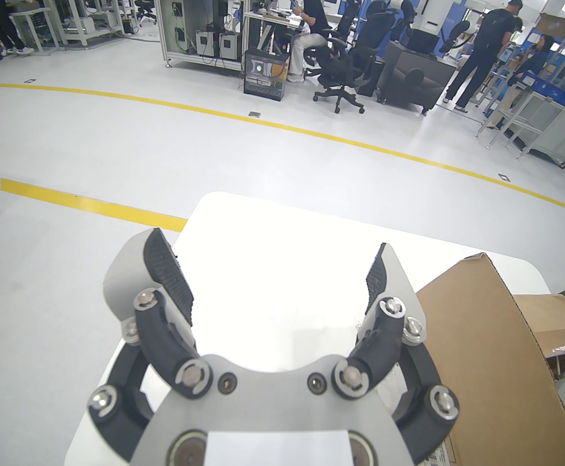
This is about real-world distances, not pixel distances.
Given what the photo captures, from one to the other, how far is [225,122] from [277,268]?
2.041 metres

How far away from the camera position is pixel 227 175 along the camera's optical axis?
5.152 feet

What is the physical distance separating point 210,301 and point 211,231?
0.170 meters

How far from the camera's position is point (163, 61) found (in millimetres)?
2878

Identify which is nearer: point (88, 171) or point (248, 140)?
point (88, 171)

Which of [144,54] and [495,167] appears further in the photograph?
[144,54]

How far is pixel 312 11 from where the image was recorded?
7.414 feet

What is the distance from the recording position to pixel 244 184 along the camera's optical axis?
1.537m

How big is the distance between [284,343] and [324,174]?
1.588 meters

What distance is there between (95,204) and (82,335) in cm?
78.9

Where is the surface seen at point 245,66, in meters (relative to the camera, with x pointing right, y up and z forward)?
(-0.356, 1.960, 2.367)

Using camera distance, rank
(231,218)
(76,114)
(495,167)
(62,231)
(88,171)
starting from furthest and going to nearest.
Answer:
1. (495,167)
2. (76,114)
3. (88,171)
4. (62,231)
5. (231,218)

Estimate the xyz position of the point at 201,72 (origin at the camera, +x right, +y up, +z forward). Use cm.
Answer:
(-101.6, 223.2, 277.9)

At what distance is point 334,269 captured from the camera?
475mm

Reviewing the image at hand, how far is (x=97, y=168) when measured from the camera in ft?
4.707

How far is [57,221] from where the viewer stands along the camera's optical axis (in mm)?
1154

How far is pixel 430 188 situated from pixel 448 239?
585 millimetres

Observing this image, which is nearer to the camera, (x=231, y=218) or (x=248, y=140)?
(x=231, y=218)

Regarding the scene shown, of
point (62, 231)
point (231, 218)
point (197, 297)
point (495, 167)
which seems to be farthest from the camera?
point (495, 167)

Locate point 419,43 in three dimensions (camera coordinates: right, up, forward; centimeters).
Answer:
(190.3, 254.9, 256.0)

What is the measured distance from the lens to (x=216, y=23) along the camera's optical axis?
2.674 metres

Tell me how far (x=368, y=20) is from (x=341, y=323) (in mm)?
2846

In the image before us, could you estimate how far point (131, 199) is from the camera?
131.5 cm
